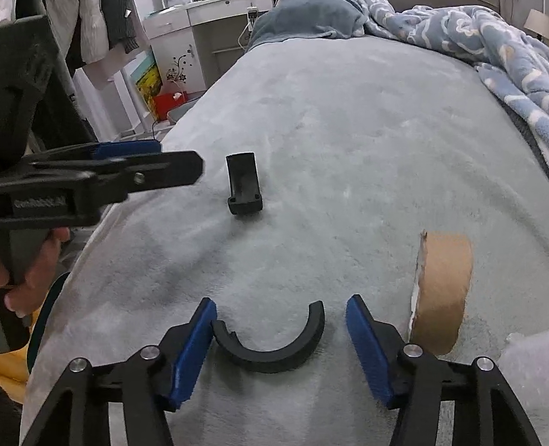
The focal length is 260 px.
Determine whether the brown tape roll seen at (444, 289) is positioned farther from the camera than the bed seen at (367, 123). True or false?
false
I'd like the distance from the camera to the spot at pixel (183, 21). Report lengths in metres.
1.098 m
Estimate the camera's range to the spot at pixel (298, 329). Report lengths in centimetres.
11.5 cm
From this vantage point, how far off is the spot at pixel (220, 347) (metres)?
0.113 m
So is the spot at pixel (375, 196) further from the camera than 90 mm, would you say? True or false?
true
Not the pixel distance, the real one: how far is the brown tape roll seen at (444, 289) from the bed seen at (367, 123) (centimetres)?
21.1 cm
